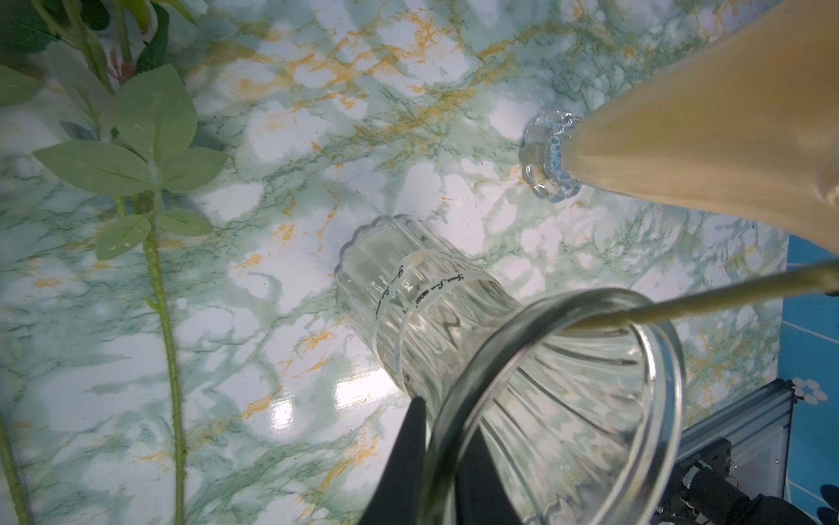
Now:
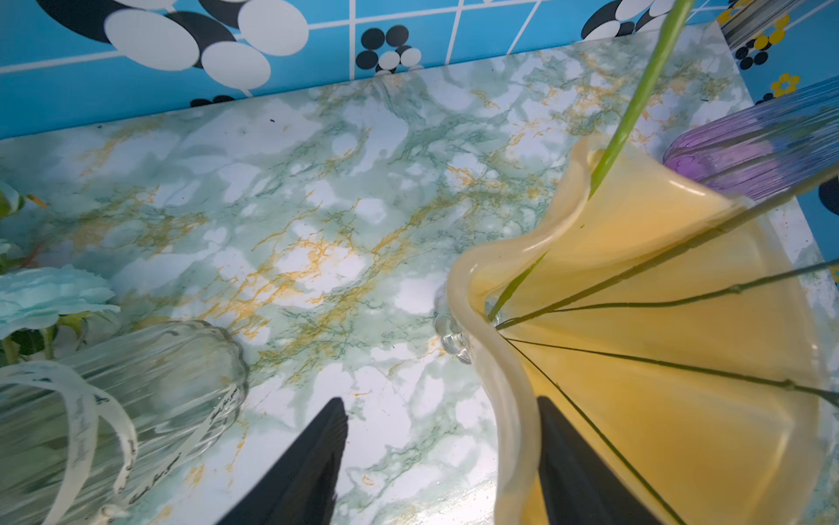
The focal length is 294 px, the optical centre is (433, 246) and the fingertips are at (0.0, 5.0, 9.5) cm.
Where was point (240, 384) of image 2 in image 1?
[334, 155]
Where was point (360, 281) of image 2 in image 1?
[462, 85]
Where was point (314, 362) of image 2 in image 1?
[409, 155]
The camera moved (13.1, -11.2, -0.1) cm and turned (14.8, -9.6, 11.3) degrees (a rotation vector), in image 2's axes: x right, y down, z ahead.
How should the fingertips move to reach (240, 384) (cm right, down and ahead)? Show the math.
Same point in image 1: (334, 155)
Lens distortion: small
Corrected for the turn = (334, 155) rotated by (-14.8, 9.6, -11.3) degrees = (382, 250)
Parallax in x = 382 - 240 = 142 px
Pixels from centre = 382 - 433 = -51 px
Depth = (focal length * move right - pixels from centre * move ahead) / parallax = (294 * 13.1 - (-51) * (-0.1)) / 142 = (3851.4 - 5.1) / 142 = 3846.3 / 142 = 27.1 cm
Right of the camera ≈ -17.9 cm
Down from the camera ≈ 11.9 cm
From the fingertips = (right, down, depth) - fingertips = (-17.9, 11.9, 27.1) - (0.0, 5.0, 9.5) = (-17.9, 6.9, 17.6) cm
Between the fingers? no
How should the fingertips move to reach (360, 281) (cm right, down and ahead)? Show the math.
Same point in image 1: (462, 85)
Lens distortion: small
Corrected for the turn = (462, 85) rotated by (-14.8, 9.6, -11.3) degrees = (485, 164)
Parallax in x = 485 - 360 = 125 px
Pixels from centre = 485 - 433 = 52 px
Depth = (focal length * move right - pixels from centre * move ahead) / parallax = (294 * 13.1 - 52 * (-0.1)) / 125 = (3851.4 - (-5.2)) / 125 = 3856.6 / 125 = 30.9 cm
Right of the camera ≈ -7.7 cm
Down from the camera ≈ 3.5 cm
From the fingertips = (right, down, depth) - fingertips = (-7.7, 3.5, 30.9) - (0.0, 5.0, 9.5) = (-7.7, -1.5, 21.4) cm
Between the fingers? no
